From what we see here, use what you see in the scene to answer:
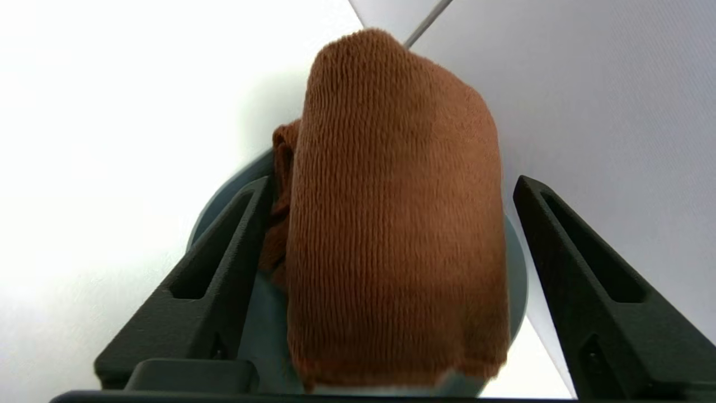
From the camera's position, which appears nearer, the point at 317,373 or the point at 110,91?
the point at 317,373

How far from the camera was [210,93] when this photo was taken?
168 mm

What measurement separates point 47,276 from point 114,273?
2.1 cm

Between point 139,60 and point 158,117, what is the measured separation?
27mm

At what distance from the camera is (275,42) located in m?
0.19

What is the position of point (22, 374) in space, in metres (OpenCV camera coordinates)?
(-0.115, 0.058, 0.122)

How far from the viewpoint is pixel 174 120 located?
0.16 meters

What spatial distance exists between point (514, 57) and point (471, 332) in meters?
0.13

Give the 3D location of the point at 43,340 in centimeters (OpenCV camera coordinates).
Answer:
(-11.1, 4.8, 12.6)

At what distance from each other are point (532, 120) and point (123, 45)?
0.19 metres

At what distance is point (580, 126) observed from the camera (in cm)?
16.6

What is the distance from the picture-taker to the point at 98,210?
5.53 inches

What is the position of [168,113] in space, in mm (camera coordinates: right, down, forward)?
(-84, -40, 158)

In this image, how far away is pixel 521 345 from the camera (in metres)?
0.21

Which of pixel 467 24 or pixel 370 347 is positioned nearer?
pixel 370 347

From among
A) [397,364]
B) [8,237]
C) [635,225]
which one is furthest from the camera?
[635,225]

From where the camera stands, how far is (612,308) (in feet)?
0.23

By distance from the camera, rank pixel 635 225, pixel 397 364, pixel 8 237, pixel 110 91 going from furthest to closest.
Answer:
pixel 635 225, pixel 110 91, pixel 8 237, pixel 397 364

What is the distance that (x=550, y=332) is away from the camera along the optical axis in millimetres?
217

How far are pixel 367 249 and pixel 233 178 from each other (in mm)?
87

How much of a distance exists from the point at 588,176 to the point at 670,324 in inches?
4.98

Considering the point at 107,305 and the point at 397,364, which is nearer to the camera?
the point at 397,364

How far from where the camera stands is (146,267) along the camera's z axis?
143 mm
